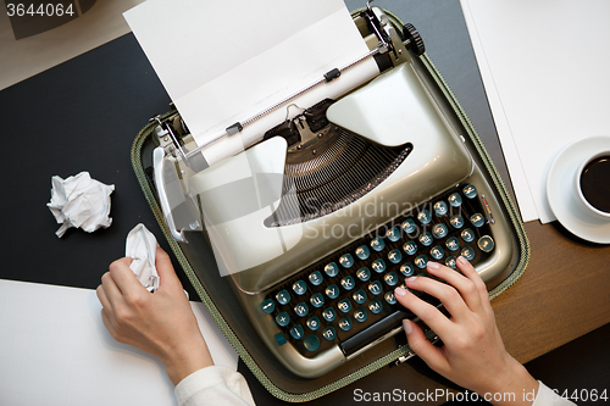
Q1. How far away does the spot at pixel (358, 120) sit from the point where this was shot (inches)?
A1. Approx. 18.2 inches.

Q2. How far away does the crumpled paper in hand @ (143, 256) sit from the point where this was shot (inches)?
A2. Approx. 20.8 inches.

Q3. How far away does the crumpled paper ball @ (79, 203) sit from the point where this was shot (inches)?
A3. Approx. 21.7 inches.

